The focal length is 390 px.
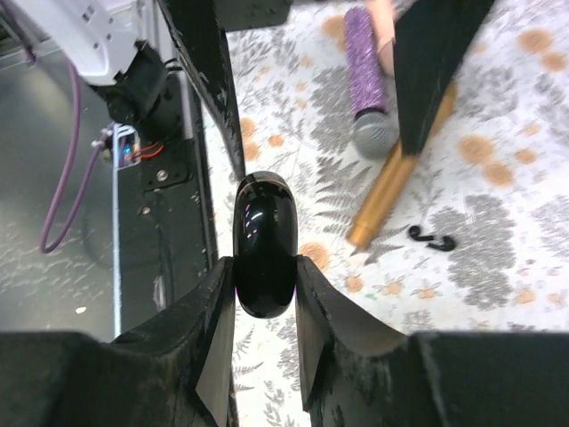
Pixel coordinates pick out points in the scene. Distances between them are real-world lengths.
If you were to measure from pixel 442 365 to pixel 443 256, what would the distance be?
0.44 metres

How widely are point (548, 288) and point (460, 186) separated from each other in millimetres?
140

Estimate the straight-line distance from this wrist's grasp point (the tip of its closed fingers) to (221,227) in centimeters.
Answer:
35.7

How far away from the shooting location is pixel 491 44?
52.7 centimetres

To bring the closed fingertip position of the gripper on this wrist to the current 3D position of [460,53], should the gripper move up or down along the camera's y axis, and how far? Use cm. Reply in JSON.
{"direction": "up", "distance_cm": 9.0}

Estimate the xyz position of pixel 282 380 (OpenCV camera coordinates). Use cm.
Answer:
(-0.3, 18.1, 41.6)

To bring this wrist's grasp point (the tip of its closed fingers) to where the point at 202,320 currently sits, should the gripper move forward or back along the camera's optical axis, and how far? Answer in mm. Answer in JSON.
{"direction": "back", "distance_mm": 64}

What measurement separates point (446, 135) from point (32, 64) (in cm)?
72.8

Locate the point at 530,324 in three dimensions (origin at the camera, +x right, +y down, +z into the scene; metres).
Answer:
(0.248, 0.112, 0.394)

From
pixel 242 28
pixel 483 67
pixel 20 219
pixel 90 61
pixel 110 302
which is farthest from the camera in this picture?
pixel 20 219

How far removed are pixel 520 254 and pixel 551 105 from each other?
0.20 meters

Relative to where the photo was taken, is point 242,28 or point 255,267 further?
point 242,28

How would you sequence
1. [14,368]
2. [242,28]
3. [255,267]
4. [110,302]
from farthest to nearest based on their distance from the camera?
[110,302] → [242,28] → [255,267] → [14,368]

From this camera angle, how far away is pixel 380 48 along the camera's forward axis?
51.4 centimetres

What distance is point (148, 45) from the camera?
1.507 feet

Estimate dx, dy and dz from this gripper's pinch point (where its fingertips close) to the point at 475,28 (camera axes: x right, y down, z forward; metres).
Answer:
(0.087, -0.097, 0.015)

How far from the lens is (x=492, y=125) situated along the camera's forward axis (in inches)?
19.00

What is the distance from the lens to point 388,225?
0.46 meters

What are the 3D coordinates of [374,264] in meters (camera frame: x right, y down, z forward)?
(0.103, 0.059, 0.445)

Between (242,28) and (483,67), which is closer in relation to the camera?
(242,28)

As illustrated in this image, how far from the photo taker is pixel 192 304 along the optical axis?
93 millimetres

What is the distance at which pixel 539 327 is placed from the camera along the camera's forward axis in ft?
1.28

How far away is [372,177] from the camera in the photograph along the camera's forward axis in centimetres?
48.6

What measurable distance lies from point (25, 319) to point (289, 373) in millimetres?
365

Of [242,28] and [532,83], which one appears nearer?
[242,28]

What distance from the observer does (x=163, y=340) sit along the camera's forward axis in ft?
0.23

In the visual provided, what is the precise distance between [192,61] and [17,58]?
30.31 inches
